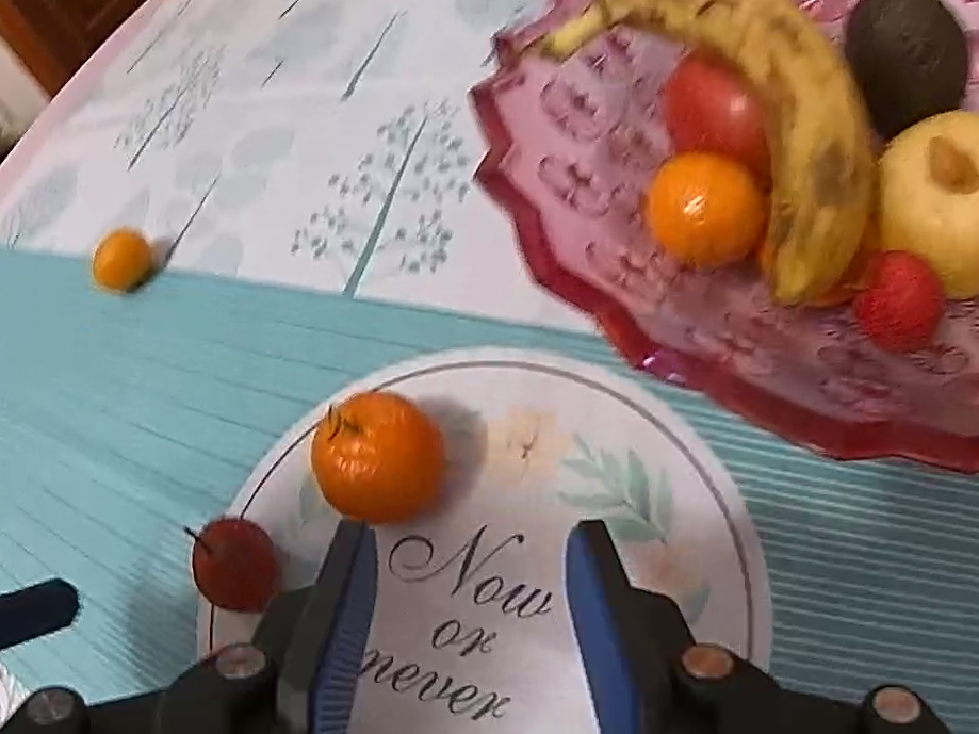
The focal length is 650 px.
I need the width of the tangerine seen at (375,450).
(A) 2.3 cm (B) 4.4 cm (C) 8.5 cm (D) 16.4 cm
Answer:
B
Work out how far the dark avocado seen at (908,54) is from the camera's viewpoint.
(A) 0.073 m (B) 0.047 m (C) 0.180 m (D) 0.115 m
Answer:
C
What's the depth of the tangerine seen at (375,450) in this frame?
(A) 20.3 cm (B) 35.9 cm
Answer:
A
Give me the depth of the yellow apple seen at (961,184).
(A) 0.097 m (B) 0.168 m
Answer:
B
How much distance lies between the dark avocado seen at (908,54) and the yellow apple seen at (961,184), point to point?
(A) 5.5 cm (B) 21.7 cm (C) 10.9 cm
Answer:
A
